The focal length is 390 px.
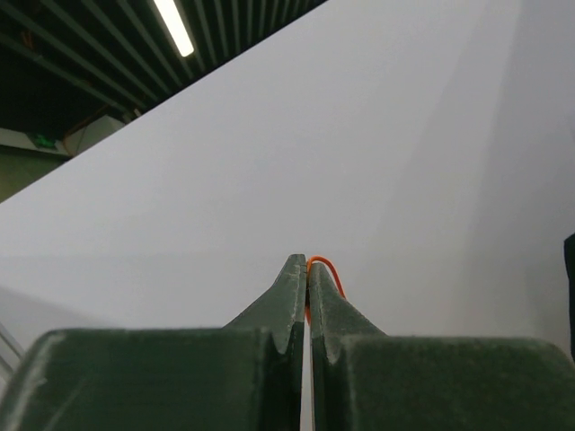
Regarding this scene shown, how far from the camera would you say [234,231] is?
660 mm

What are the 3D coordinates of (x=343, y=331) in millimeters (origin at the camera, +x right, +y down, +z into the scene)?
(12, 24, 81)

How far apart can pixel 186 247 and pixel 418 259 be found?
0.409 m

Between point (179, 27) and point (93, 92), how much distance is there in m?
0.862

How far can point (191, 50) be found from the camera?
3328 millimetres

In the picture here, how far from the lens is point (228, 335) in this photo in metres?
0.035

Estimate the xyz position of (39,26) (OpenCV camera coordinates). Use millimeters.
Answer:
(-1446, -1104, 2341)

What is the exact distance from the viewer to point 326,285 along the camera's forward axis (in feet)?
0.370

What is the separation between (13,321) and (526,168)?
3.027ft

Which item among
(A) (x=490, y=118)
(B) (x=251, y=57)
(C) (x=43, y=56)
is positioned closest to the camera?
(B) (x=251, y=57)

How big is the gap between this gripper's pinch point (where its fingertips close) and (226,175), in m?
0.521

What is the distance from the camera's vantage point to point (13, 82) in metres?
2.735

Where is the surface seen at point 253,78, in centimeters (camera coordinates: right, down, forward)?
(-5.4, -22.5, 64.2)

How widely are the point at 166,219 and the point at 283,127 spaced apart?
24.6 centimetres

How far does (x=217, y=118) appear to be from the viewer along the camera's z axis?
2.106ft

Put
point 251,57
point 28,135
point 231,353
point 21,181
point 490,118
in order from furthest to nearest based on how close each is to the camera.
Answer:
point 28,135 → point 21,181 → point 490,118 → point 251,57 → point 231,353

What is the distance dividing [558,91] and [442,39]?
249 mm

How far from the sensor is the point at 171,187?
644mm

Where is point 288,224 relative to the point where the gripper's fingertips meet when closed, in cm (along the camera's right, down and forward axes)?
(-0.5, -0.4, 51.9)

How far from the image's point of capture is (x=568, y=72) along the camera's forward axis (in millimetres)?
692

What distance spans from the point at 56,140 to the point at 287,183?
3750mm

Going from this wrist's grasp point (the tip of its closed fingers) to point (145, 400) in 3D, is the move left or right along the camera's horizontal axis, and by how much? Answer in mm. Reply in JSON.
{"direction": "left", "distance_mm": 20}

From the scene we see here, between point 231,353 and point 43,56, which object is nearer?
point 231,353

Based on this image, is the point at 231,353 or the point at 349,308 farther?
the point at 349,308

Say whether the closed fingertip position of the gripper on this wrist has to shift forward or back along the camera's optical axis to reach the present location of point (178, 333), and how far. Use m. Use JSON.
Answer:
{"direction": "back", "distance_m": 0.114}

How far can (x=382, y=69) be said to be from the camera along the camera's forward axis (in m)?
0.660

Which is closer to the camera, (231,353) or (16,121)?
(231,353)
